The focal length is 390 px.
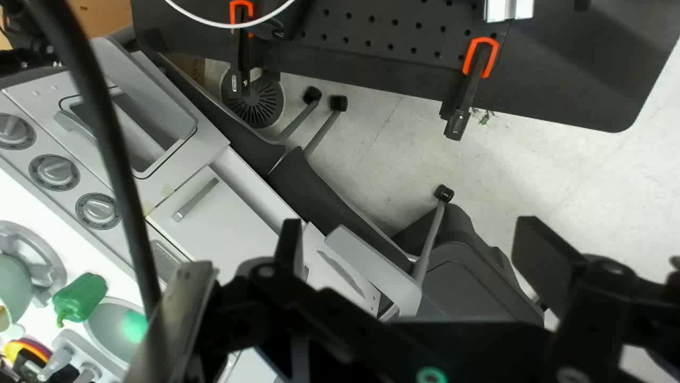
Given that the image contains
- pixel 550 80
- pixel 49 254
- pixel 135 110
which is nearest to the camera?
pixel 550 80

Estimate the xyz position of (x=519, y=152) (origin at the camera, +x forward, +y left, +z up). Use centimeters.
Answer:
(123.2, -57.1, 12.5)

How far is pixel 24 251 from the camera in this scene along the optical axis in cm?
52.3

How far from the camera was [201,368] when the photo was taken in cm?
8.9

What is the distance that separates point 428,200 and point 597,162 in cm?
52.5

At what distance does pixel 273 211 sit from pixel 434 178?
27.34 inches

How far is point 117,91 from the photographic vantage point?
65.9cm

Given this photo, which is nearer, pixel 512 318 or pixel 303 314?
pixel 303 314

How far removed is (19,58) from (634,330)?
561 millimetres

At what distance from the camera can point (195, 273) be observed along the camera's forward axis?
0.365ft

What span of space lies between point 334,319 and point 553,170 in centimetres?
134.2

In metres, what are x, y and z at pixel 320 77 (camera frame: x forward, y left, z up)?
(0.470, 0.023, 0.138)

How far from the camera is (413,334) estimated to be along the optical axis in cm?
8.5

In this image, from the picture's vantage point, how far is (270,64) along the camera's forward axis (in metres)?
0.47

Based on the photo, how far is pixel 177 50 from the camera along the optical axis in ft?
1.62

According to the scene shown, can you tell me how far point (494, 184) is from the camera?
1303 millimetres

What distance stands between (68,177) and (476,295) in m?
1.04

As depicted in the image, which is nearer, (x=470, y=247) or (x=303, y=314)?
(x=303, y=314)

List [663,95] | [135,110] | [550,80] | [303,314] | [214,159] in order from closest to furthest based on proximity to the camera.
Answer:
[303,314]
[550,80]
[135,110]
[214,159]
[663,95]

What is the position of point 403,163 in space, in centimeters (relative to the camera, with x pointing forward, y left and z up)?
(133.2, -22.0, 9.7)

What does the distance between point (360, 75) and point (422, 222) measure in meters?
0.92

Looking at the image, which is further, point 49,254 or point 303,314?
point 49,254

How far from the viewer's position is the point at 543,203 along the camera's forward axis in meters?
1.30
